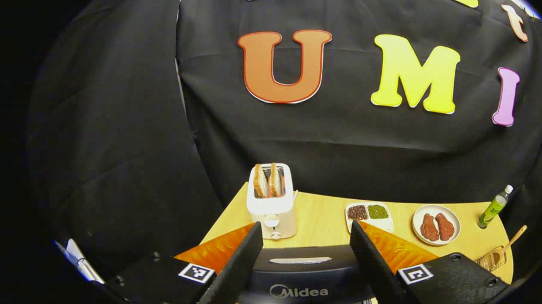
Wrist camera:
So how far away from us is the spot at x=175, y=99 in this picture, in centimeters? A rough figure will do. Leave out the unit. 66
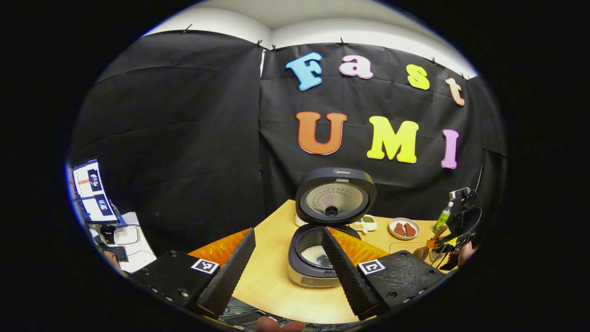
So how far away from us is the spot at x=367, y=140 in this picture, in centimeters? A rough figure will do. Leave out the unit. 77
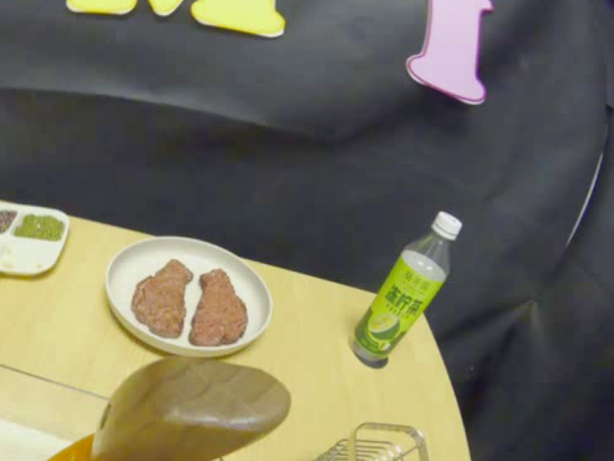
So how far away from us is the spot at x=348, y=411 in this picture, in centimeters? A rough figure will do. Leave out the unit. 41
